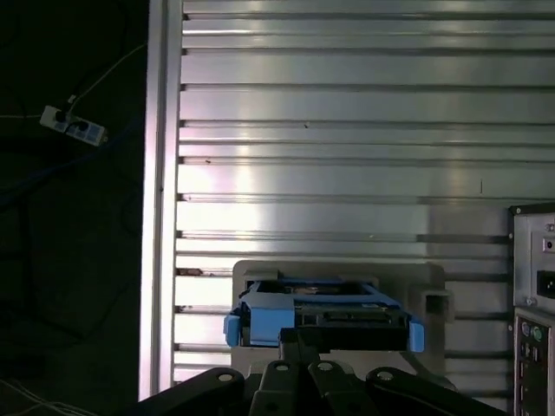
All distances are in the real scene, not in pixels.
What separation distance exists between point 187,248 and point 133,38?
115.5cm

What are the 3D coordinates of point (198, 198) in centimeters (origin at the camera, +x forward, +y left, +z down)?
(37.1, 8.4, -1.6)

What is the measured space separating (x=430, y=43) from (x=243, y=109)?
0.211 m

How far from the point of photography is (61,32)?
1232 millimetres

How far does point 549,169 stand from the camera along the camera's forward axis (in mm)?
352

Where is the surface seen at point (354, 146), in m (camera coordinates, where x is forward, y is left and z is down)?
(0.362, -0.082, -0.071)

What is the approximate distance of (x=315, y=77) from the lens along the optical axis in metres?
0.366

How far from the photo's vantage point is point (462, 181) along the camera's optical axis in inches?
14.01

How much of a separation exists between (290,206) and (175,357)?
20.1 centimetres

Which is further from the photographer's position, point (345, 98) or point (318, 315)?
point (345, 98)

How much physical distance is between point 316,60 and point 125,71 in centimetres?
108.3

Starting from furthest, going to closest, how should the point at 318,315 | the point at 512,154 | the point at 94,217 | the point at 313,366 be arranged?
the point at 94,217 > the point at 512,154 > the point at 318,315 > the point at 313,366

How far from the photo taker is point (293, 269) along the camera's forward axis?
1.168 ft

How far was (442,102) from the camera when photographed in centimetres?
35.9

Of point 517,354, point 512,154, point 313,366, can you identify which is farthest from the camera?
point 512,154

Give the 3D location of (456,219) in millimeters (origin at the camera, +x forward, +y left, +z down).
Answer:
(355, -188, 7)

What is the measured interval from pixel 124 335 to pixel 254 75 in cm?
110.0

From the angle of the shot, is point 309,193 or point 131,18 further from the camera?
point 131,18

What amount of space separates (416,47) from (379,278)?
248 mm

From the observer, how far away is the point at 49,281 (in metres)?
1.187

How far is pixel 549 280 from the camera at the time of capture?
0.313m

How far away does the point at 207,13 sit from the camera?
14.69 inches

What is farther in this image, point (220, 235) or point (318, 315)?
point (220, 235)
